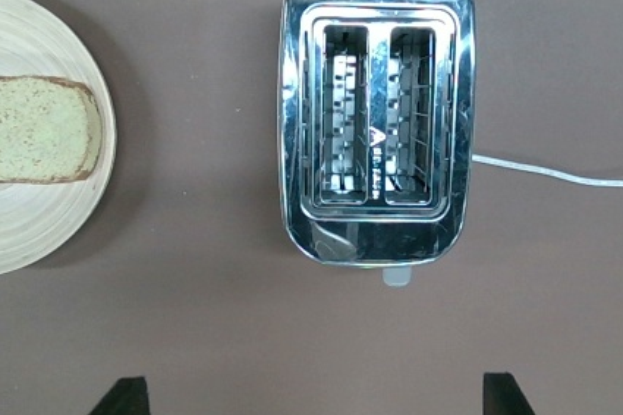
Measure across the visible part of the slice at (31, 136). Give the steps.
True span: about 11.0 cm
Edge pixels: (31, 76), (31, 182)
Apparent span = 182 - 76 = 106 px
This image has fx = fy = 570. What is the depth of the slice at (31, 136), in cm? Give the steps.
Depth = focal length * true span / apparent span = 570 * 11.0 / 106 = 59.2 cm
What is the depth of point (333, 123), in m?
0.498
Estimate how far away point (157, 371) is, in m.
0.660
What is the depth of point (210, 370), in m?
0.662
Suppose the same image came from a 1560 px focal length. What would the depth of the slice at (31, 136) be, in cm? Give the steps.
Depth = focal length * true span / apparent span = 1560 * 11.0 / 106 = 161.9 cm
